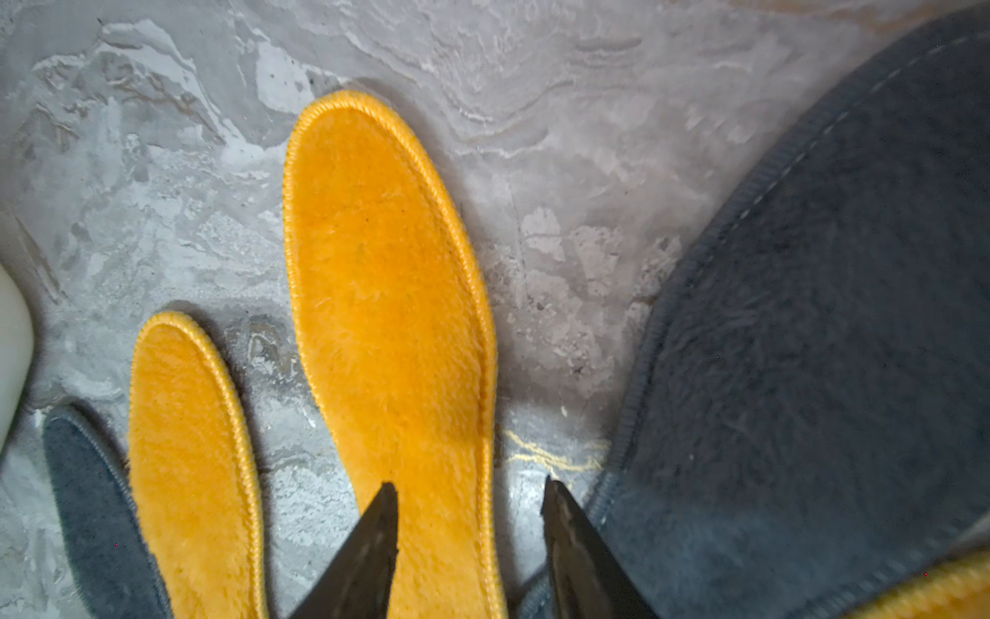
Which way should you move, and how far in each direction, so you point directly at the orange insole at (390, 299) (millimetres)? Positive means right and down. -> -31, -35
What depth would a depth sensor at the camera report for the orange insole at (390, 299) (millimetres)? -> 122
